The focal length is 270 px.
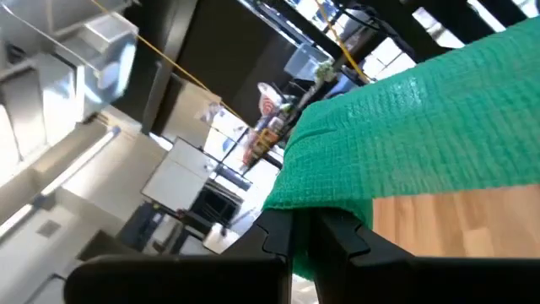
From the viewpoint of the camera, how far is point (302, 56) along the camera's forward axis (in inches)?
124.23

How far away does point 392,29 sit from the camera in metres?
0.475

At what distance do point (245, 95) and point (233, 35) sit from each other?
30.67 inches

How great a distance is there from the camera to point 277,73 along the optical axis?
3484 mm

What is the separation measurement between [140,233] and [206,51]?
7.924 ft

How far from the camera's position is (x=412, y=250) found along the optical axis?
518 mm

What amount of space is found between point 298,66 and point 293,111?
3.354 feet

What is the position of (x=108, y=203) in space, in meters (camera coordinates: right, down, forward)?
(-2.457, 0.722, 4.056)

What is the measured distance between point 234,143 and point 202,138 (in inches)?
21.92

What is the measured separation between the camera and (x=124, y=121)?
461.6 centimetres

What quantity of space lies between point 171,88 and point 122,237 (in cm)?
216.3

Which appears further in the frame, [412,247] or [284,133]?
[284,133]

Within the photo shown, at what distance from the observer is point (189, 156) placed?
4657mm

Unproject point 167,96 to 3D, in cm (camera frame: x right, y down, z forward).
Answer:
(-160.2, -88.9, 415.5)

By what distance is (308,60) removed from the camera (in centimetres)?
312.5

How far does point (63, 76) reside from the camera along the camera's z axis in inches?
111.23

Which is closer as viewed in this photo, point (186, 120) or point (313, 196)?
point (313, 196)

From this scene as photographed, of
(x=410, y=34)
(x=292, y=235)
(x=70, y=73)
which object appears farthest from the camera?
(x=70, y=73)

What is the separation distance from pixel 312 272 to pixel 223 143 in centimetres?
437.9

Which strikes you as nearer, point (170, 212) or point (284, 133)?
point (284, 133)

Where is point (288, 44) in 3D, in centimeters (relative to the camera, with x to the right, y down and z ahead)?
(18.9, -132.3, 325.7)

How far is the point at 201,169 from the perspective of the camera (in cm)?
465.2

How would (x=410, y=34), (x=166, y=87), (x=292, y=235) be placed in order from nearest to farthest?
1. (x=292, y=235)
2. (x=410, y=34)
3. (x=166, y=87)
